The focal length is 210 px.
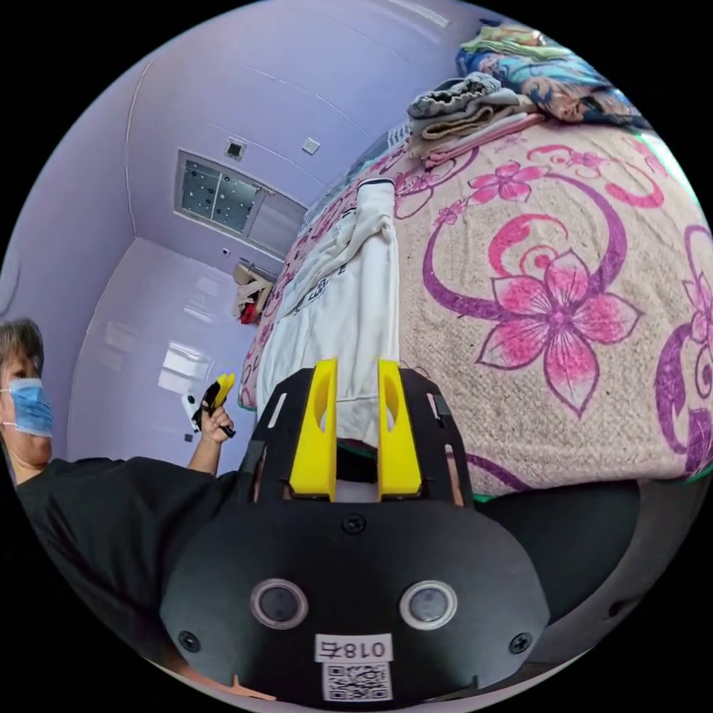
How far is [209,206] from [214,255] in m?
0.717

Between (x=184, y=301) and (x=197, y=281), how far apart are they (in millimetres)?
311

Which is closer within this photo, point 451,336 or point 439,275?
point 451,336

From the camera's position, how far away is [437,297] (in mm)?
198

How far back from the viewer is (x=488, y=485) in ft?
0.407

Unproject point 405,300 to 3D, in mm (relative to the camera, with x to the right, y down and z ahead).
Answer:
(54, -73, 233)

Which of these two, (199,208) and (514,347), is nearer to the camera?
(514,347)

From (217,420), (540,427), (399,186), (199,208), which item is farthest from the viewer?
(199,208)

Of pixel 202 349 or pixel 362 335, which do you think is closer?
pixel 362 335

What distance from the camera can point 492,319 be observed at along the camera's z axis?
0.144 meters

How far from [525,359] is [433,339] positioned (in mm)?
85

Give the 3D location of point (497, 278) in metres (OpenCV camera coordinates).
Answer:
(0.119, -0.074, 0.149)

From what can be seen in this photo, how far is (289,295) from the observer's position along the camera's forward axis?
25.97 inches

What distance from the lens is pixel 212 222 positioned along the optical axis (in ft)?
4.904

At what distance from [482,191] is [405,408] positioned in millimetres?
294

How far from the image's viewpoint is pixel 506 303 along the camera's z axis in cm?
13.7

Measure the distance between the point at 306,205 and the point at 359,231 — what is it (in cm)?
146.1

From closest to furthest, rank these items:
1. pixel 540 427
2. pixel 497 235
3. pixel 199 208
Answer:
1. pixel 540 427
2. pixel 497 235
3. pixel 199 208

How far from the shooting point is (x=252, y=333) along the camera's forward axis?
7.951ft

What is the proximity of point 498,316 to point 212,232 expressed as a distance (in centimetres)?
251.6

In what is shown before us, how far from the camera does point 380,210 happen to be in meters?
0.307

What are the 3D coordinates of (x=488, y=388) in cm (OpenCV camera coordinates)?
(9.7, 1.9, 13.9)

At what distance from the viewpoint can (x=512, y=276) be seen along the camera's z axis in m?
0.139
